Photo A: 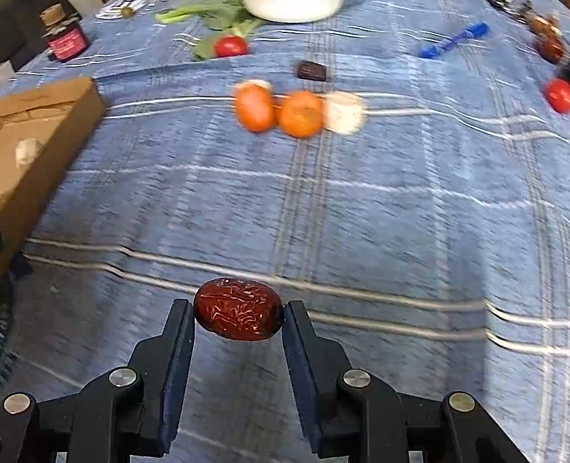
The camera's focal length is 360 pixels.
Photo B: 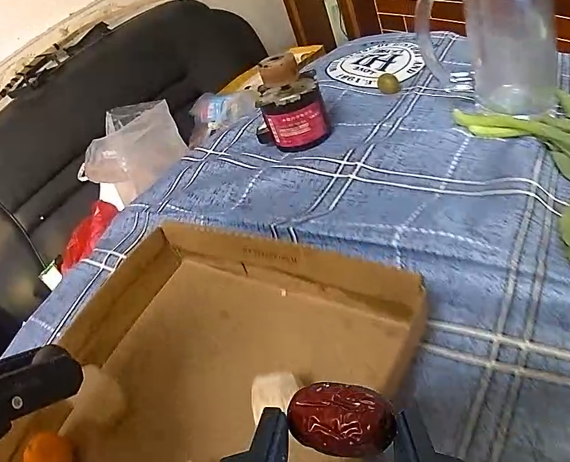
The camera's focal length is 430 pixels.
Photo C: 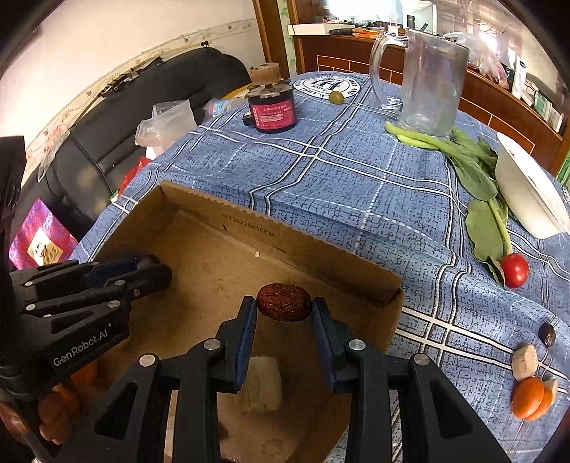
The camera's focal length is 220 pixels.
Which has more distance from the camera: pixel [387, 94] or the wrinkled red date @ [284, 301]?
pixel [387, 94]

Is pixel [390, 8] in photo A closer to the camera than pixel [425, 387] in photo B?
no

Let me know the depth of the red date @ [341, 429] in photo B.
10.2cm

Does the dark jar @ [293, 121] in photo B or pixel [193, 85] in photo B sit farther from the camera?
pixel [193, 85] in photo B

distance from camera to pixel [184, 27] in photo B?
113.3cm

